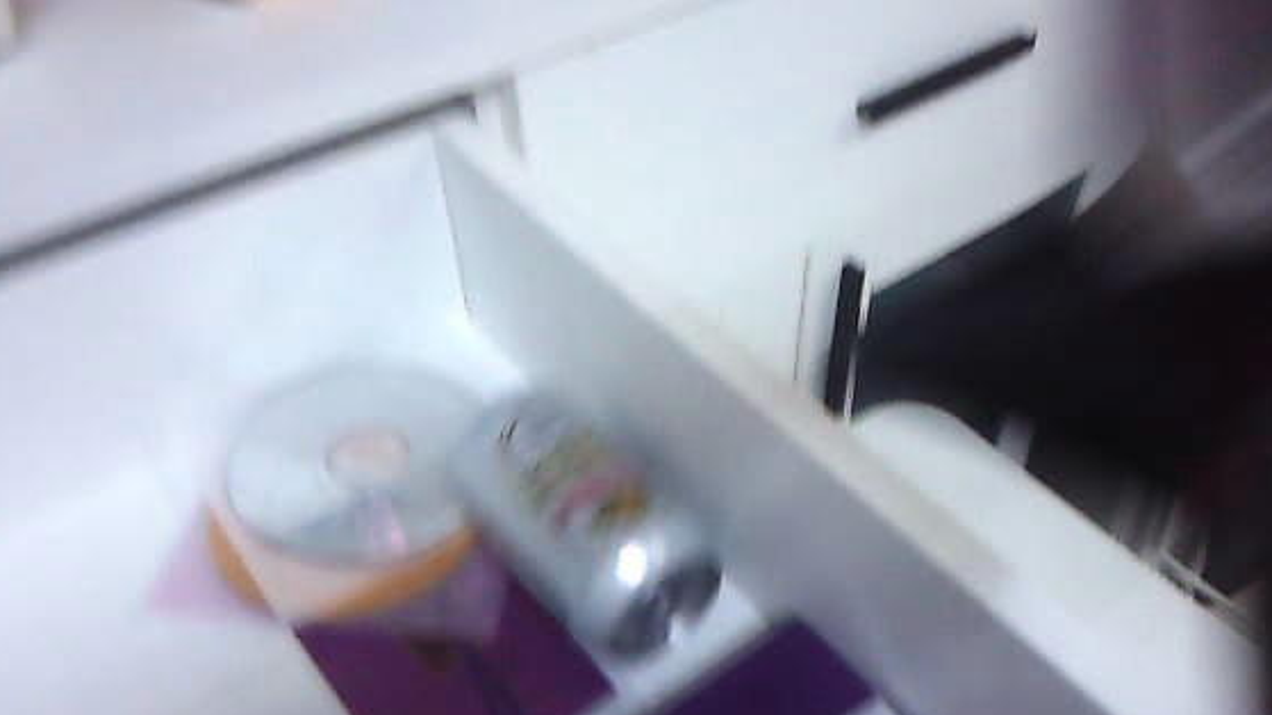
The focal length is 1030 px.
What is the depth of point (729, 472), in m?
0.381
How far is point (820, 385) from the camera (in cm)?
78.6
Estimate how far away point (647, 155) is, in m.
0.530
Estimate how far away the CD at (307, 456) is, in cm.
47.9
